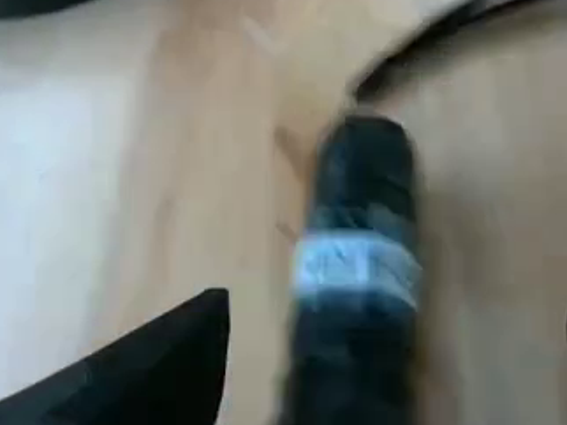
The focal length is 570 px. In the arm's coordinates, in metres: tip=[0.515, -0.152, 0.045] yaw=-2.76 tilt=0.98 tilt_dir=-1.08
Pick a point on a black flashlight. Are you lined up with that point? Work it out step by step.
Black flashlight: at (358, 270)
Spot straight below the gripper: (407, 332)
Error right in the picture ≈ -0.009 m
Error up in the picture ≈ 0.012 m
Picture right, in the arm's axes = (cos(yaw), sin(yaw)) = (cos(-2.76), sin(-2.76)) = (-0.928, -0.372)
Picture up, in the arm's axes = (-sin(yaw), cos(yaw)) = (0.372, -0.928)
Move = error right × picture right + error up × picture up = -0.009 × (-0.928, -0.372) + 0.012 × (0.372, -0.928) = (0.013, -0.008) m
Goal = tip + move = (0.515, -0.152) + (0.013, -0.008) = (0.528, -0.160) m
Length of the move = √(0.013² + (-0.008)²) = 0.015 m
Lined up (within 0.02 m)? 0.015 < 0.02, so yes
